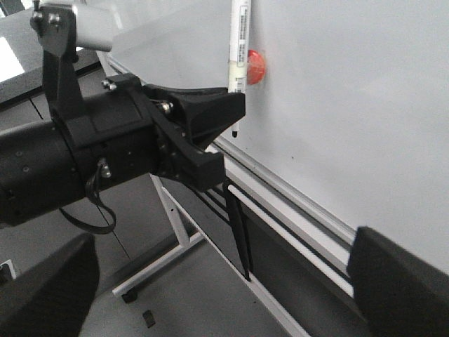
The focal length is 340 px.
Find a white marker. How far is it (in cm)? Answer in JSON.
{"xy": [242, 33], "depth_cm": 27.1}
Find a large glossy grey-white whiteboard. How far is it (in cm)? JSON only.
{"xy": [346, 121], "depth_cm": 25.4}
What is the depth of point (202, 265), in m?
1.328
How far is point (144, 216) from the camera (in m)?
1.184
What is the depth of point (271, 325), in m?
1.119
